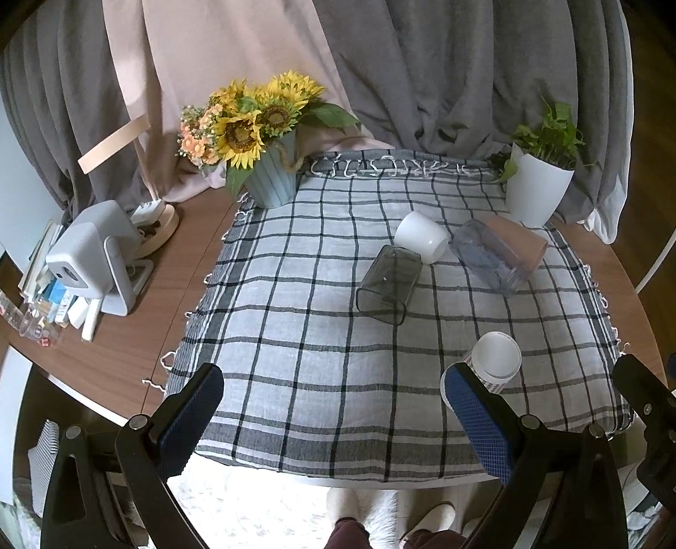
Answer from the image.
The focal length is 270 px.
Input: Compute the depth of the spot at pixel (x=220, y=96) in camera coordinates. Use a full sentence.
Output: Looking through the camera, the spot at pixel (x=220, y=96) is about 0.353 meters away.
Input: If I'm looking through this camera, how far away is the spot at pixel (x=221, y=106)? Use a full sentence.
Output: The spot at pixel (x=221, y=106) has a depth from the camera of 0.347 meters.
Input: Is the spot at pixel (x=174, y=214) more than 0.3 meters from where the picture was taken?
Output: yes
Input: What distance separates the spot at pixel (x=143, y=271) from the camera? Use a full sentence.
Output: The spot at pixel (x=143, y=271) lies at roughly 0.459 meters from the camera.
Input: please estimate depth for the spot at pixel (x=386, y=261)
Use a full sentence.
Output: The z-distance from the camera to the spot at pixel (x=386, y=261) is 0.401 meters.
Input: For the spot at pixel (x=239, y=133) and the spot at pixel (x=489, y=129), whose distance to the camera is larger? Use a full sentence.
Output: Ranking the spot at pixel (x=239, y=133) and the spot at pixel (x=489, y=129) by depth, the farther comes out as the spot at pixel (x=489, y=129).
Input: How far off is the spot at pixel (x=221, y=106) from the spot at pixel (x=174, y=214)? Use a full sentence.
Output: The segment joining the spot at pixel (x=174, y=214) and the spot at pixel (x=221, y=106) has a length of 0.321 meters.
